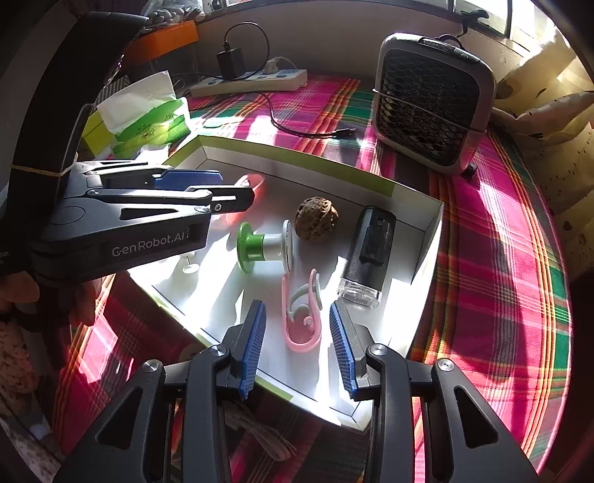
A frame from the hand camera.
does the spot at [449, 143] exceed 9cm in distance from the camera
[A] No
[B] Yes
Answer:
[B] Yes
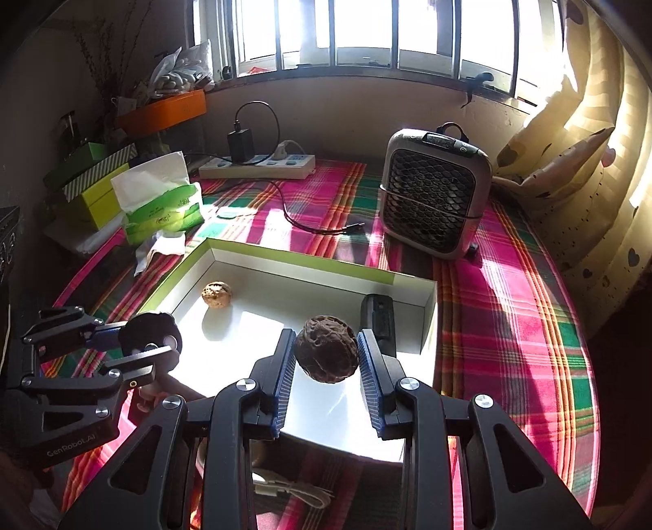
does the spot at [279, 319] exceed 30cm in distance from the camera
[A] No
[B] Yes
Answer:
[A] No
